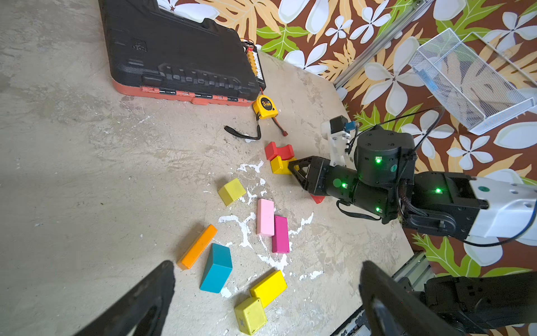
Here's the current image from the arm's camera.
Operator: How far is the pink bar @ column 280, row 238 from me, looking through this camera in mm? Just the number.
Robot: 345
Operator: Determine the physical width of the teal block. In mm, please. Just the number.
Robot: 36
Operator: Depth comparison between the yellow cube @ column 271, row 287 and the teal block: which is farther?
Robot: yellow cube
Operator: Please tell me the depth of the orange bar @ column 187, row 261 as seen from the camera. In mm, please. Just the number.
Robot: 236
